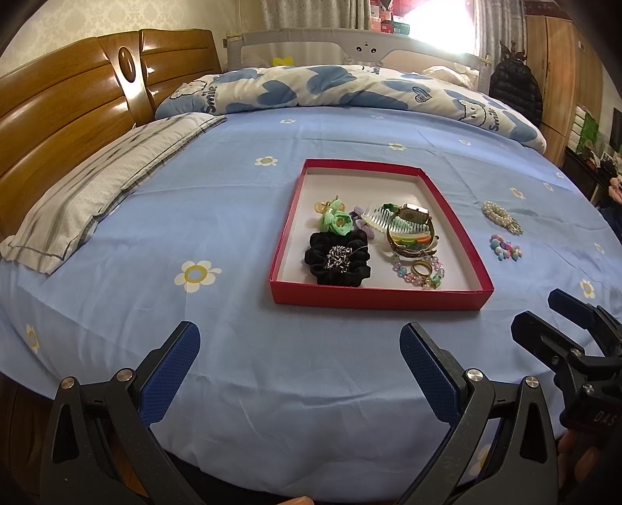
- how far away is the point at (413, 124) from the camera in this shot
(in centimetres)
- 67.5 cm
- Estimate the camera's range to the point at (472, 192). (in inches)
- 14.3 in
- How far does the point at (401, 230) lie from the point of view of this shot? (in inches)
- 9.9 in
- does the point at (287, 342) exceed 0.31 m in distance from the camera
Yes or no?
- no
